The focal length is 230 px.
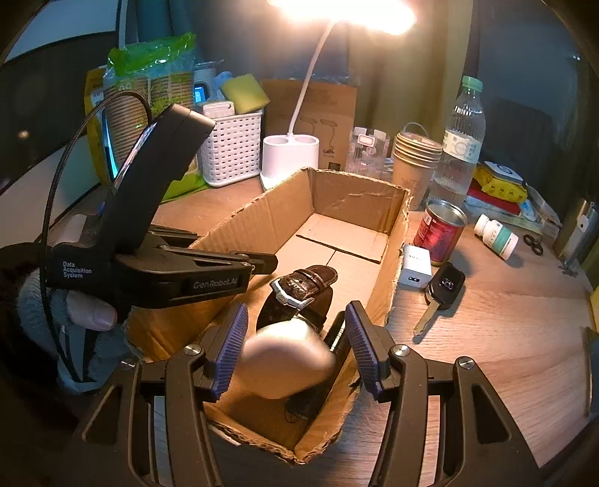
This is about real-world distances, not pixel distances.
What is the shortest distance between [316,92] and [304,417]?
404 millimetres

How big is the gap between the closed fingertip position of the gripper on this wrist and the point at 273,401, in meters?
0.075

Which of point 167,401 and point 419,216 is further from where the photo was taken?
point 419,216

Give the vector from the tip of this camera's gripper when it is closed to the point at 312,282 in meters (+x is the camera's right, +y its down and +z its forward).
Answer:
(0.008, -0.014, 0.009)

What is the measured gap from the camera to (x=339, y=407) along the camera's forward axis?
84 mm

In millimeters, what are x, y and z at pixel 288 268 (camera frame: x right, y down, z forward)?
(-8, 23, 233)

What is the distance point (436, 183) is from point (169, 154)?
35.7 cm

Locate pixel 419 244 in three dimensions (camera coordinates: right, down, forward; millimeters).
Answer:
(150, -1, 254)

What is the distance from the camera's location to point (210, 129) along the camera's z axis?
0.105 metres

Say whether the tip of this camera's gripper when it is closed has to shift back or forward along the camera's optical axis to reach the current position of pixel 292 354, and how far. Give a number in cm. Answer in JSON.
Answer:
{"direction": "back", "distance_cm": 3.1}

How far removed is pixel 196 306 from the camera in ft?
0.526

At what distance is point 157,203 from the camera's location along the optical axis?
0.099m

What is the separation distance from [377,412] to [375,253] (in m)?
0.166

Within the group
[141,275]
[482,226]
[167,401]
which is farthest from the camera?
[482,226]

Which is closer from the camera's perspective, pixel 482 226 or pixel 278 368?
pixel 278 368

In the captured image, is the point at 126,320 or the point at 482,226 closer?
the point at 126,320

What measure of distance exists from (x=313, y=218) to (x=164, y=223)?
20.6 cm

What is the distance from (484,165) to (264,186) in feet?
1.477

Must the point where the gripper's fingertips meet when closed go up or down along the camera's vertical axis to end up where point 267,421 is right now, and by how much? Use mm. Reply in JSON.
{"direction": "down", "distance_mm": 84}

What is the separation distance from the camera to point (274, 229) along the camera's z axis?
237mm

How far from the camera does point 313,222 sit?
0.955ft

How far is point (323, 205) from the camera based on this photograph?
29.5 centimetres

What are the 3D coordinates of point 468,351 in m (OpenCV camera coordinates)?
(0.165, 0.101, 0.157)

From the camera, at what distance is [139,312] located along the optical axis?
4.47 inches

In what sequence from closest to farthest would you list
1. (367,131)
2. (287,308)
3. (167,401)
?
(167,401) → (287,308) → (367,131)

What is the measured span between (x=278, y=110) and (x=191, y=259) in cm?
33.4

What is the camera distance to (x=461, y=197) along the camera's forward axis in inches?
11.41
